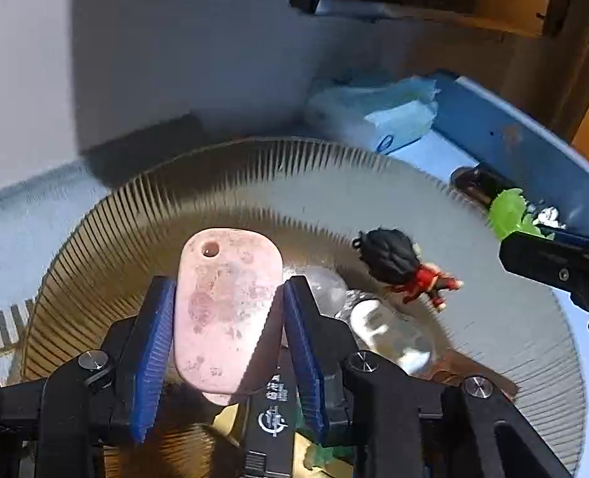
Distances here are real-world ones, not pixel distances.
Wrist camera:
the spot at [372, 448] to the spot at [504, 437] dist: 3.0 centimeters
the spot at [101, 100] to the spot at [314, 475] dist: 26.1 centimeters
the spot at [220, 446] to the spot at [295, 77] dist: 31.8 centimeters
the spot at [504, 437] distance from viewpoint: 6.3 centimeters
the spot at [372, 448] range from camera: 6.0 centimeters
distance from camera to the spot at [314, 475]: 16.1 centimeters
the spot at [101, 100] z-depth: 23.0 centimeters
